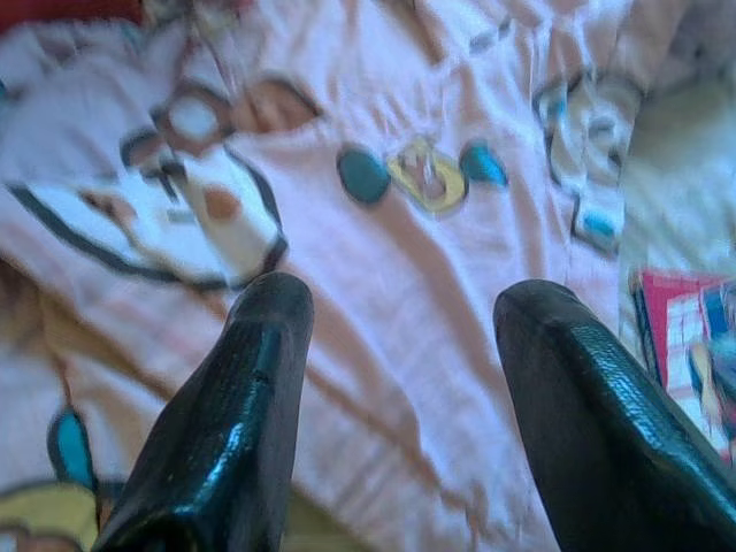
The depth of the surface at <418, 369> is 30.3 cm.
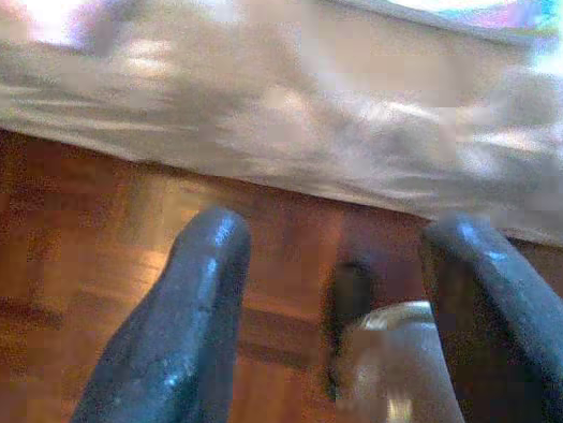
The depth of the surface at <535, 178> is 30.5 cm.
